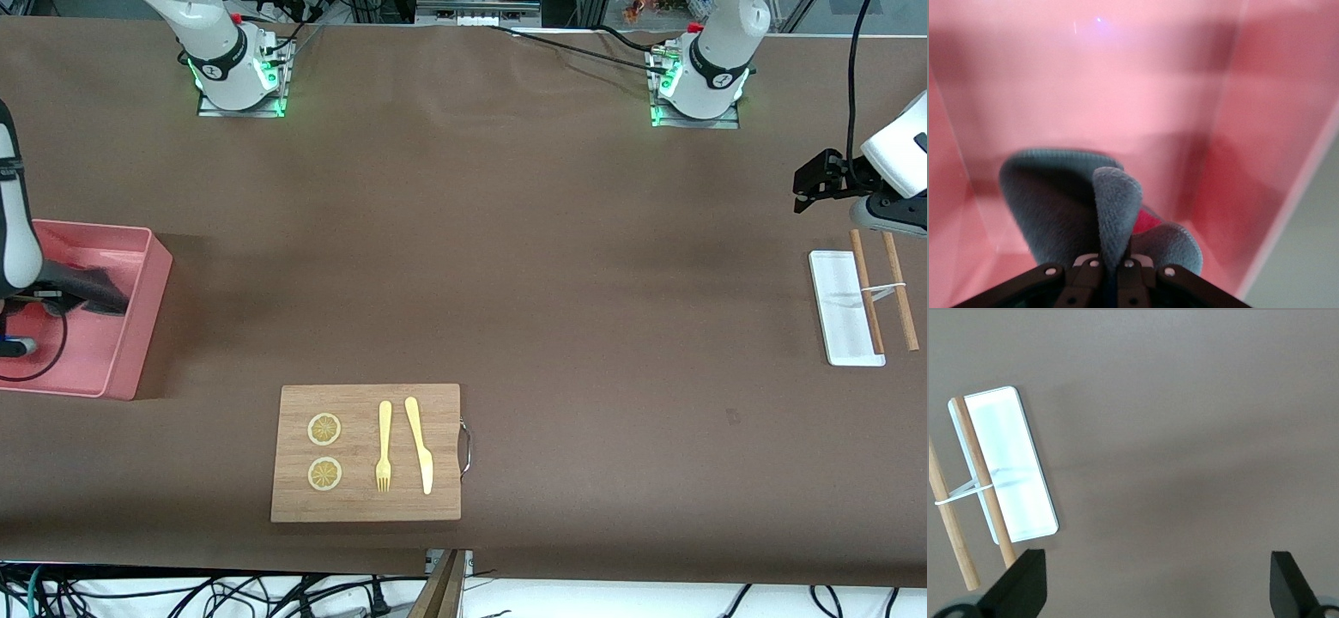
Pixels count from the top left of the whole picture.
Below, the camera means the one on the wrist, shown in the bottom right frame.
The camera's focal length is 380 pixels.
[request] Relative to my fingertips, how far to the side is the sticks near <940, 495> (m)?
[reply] For the sticks near <940, 495>: 0.284 meters to the left.
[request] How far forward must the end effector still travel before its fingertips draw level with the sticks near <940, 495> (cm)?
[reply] Approximately 28.7 centimeters.
